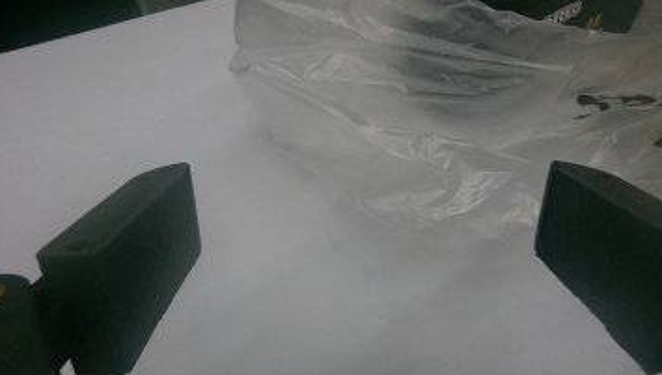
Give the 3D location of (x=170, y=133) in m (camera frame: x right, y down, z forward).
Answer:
(-0.100, -0.034, 0.255)

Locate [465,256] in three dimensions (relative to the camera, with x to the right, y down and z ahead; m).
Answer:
(0.057, 0.029, 0.170)

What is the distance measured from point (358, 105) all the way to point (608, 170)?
10.6 centimetres

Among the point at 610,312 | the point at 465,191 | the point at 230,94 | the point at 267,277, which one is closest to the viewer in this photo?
the point at 610,312

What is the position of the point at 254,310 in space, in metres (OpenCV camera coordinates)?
(-0.030, 0.048, 0.158)

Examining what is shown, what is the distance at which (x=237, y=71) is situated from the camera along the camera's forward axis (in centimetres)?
20.6

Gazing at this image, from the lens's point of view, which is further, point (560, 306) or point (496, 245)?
point (496, 245)

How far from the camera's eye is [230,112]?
26.9cm

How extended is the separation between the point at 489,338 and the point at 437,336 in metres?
0.019

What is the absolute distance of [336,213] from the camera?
0.637 ft

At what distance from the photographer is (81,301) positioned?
0.065 metres

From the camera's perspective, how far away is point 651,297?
6.7 cm

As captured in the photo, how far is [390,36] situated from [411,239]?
0.286 ft

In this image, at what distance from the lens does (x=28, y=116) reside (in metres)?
0.282

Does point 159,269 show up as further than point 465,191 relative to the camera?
No

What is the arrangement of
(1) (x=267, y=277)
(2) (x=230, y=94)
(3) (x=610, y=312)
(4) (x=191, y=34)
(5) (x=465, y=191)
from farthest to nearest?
(4) (x=191, y=34)
(2) (x=230, y=94)
(1) (x=267, y=277)
(5) (x=465, y=191)
(3) (x=610, y=312)

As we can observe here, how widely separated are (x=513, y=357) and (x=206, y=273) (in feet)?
0.406

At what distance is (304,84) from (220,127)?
9.3 cm

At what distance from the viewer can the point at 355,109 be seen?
0.179 metres

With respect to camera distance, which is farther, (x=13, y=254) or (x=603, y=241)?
(x=13, y=254)

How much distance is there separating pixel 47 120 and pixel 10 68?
0.397ft

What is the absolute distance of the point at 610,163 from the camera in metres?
0.162

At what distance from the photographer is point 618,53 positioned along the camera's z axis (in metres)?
0.159
